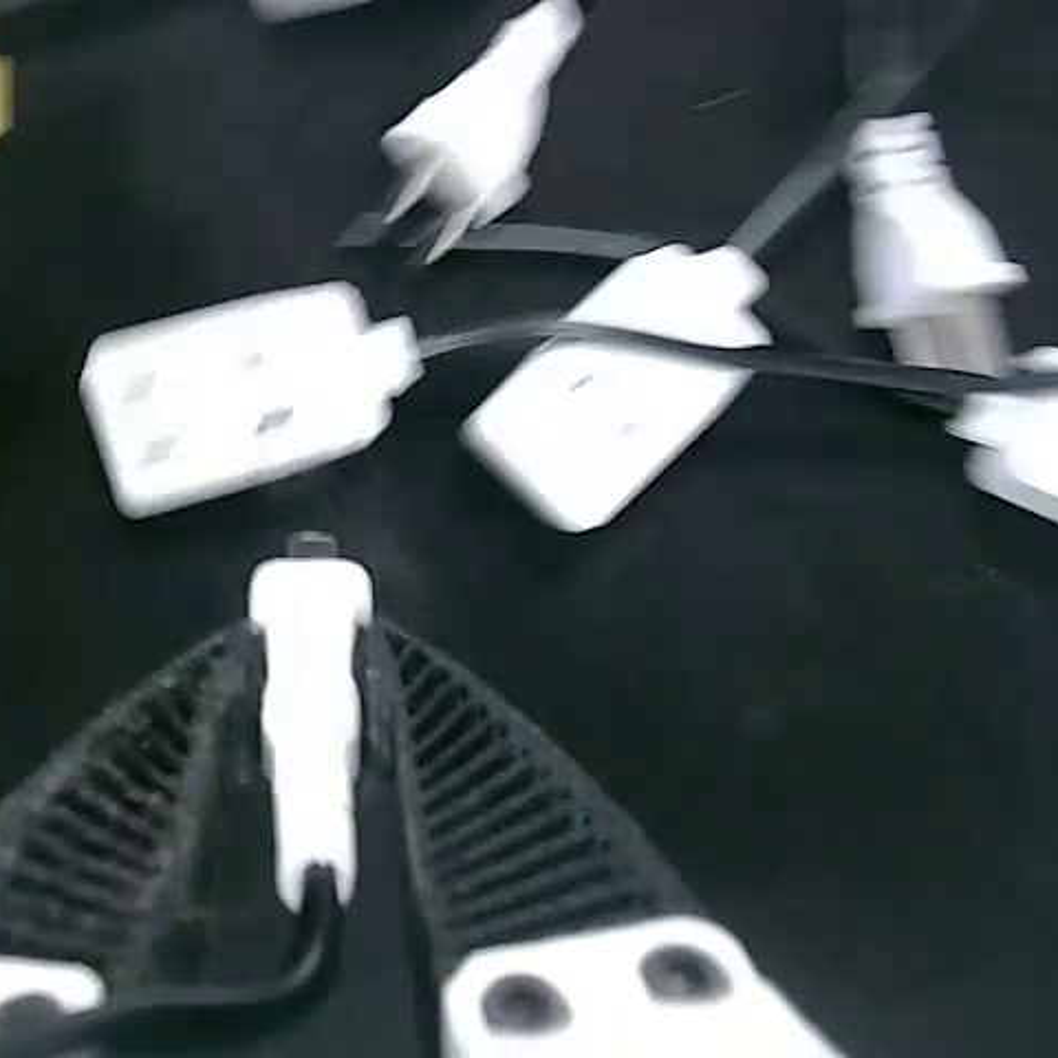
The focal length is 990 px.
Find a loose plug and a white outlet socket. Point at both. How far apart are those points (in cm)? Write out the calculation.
Loose plug: pixel (486, 122), depth: about 19.1 cm
White outlet socket: pixel (236, 397), depth: about 17.9 cm
Gap across the image: about 7.1 cm
Depth gap = 19.1 - 17.9 = 1.2 cm
Distance = sqrt(gap across the image^2 + depth gap^2) = sqrt(7.1^2 + 1.2^2) = 7.2 cm
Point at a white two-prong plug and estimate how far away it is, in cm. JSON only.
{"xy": [314, 752], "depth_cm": 11.9}
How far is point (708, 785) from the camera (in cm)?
20.6
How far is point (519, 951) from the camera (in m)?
0.079
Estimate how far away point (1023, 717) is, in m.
0.211
